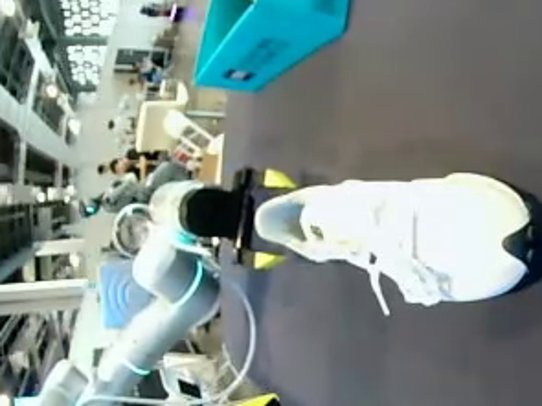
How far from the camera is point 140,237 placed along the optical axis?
3.407 metres

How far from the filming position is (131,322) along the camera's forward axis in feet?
2.468

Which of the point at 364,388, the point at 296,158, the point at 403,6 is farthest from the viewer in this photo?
the point at 296,158

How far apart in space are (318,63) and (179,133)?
2.194m

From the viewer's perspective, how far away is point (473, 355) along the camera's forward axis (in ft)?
0.938

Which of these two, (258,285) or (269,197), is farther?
(258,285)

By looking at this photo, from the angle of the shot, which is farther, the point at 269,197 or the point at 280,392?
the point at 280,392

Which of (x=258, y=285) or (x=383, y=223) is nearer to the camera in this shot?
(x=383, y=223)

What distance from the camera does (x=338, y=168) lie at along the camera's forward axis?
0.503 metres

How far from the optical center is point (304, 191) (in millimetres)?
388

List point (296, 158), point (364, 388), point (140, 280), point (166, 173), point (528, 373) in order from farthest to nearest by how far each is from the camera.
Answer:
point (166, 173) > point (140, 280) > point (296, 158) > point (364, 388) > point (528, 373)

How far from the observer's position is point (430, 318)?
0.339 m

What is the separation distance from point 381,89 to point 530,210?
0.242 m

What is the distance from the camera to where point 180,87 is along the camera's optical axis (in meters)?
3.124

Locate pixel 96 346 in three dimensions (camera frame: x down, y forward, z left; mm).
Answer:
(1891, 5148, 2796)

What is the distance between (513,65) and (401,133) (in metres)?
0.147

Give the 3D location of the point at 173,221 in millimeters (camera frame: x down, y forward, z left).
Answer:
(26, 653, 170)

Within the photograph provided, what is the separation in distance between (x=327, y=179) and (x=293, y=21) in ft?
0.755

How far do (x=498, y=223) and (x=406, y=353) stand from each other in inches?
8.24

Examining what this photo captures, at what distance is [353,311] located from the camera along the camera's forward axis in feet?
1.511

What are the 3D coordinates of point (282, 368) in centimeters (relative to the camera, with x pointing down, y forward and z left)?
(30.2, 67.8, -0.7)

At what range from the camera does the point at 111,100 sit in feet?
25.682

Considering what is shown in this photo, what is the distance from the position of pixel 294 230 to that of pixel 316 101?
0.231 m
